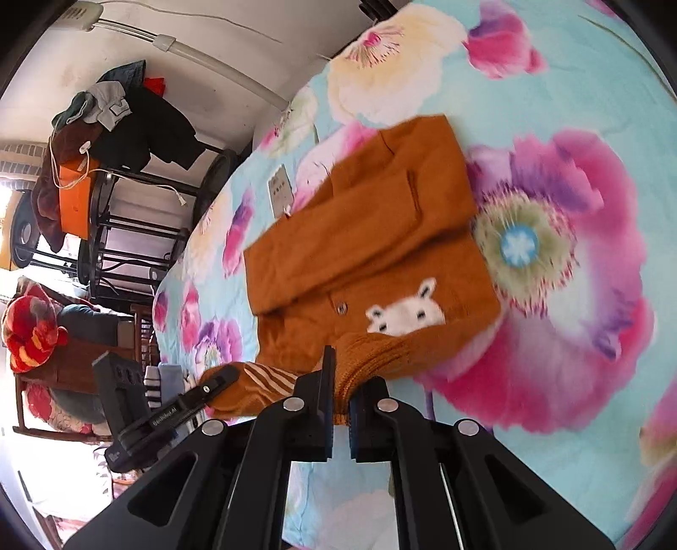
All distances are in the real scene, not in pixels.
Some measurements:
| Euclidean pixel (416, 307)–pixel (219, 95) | 87.3 centimetres |
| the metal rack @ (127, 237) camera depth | 100.2 centimetres |
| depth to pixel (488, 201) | 18.3 centimetres |
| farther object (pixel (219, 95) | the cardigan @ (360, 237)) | pixel (219, 95) |
